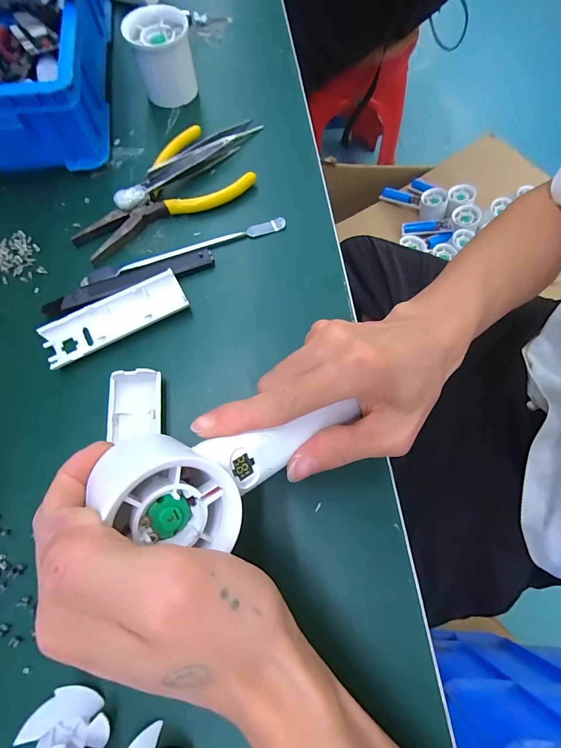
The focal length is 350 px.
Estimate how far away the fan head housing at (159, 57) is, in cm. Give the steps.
Edge pixels: (154, 4), (169, 109)
Real size: about 9.7 cm
Size in pixels = sqrt((169 - 154)^2 + (109 - 4)^2) = 106 px
Distance from the camera = focal length * real size / size in pixels = 350 * 9.7 / 106 = 32.0 cm
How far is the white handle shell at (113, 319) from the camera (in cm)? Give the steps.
Edge pixels: (45, 348), (181, 286)
Real size: about 10.9 cm
Size in pixels = sqrt((181 - 45)^2 + (348 - 286)^2) = 149 px
Distance from the camera = focal length * real size / size in pixels = 350 * 10.9 / 149 = 25.6 cm
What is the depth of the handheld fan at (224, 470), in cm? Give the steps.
Edge pixels: (93, 467), (352, 419)
Real size: about 12.9 cm
Size in pixels = sqrt((352 - 93)^2 + (467 - 419)^2) = 263 px
Distance from the camera = focal length * real size / size in pixels = 350 * 12.9 / 263 = 17.2 cm
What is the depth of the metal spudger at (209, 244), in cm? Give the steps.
Edge pixels: (81, 282), (285, 223)
Real size: about 17.1 cm
Size in pixels = sqrt((285 - 81)^2 + (282 - 223)^2) = 212 px
Distance from the camera = focal length * real size / size in pixels = 350 * 17.1 / 212 = 28.2 cm
